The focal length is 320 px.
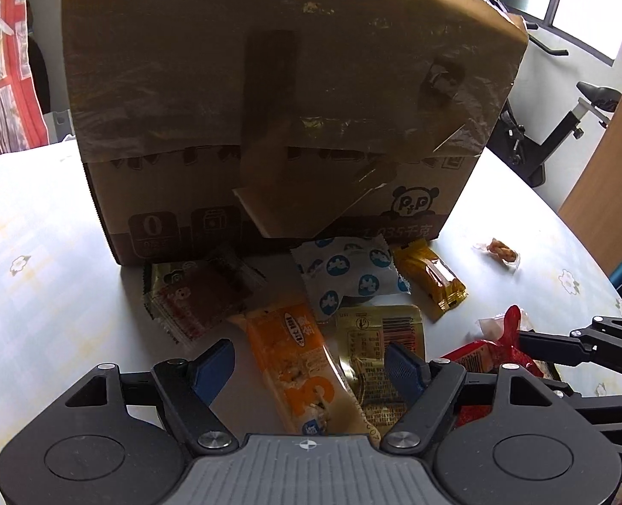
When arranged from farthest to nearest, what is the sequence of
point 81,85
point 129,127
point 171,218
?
1. point 171,218
2. point 129,127
3. point 81,85

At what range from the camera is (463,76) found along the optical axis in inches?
6.80

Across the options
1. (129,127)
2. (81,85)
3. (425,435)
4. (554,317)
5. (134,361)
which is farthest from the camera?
(554,317)

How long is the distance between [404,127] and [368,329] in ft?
0.443

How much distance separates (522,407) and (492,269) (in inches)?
10.49

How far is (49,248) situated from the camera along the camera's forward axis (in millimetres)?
221

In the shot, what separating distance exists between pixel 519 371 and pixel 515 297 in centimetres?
23.2

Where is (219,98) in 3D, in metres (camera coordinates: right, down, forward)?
(-0.048, -0.083, 0.153)

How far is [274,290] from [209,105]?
13.6cm

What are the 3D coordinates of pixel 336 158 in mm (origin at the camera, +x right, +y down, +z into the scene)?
(16, -60, 198)

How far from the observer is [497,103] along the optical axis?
195 millimetres

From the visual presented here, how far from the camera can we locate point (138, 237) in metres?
0.204

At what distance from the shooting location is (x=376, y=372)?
0.615 ft

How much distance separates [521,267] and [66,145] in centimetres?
61.9

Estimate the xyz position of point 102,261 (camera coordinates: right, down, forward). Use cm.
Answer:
(-17.1, 0.5, 22.3)

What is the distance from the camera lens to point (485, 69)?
0.170m

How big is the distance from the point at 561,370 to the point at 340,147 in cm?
27.2

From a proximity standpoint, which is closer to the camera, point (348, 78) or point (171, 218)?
point (348, 78)

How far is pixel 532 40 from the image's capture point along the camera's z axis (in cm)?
107.9

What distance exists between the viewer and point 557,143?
100.4 cm

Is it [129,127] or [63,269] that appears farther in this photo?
[63,269]

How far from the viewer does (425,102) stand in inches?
7.21

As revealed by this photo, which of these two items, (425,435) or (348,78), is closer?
(425,435)
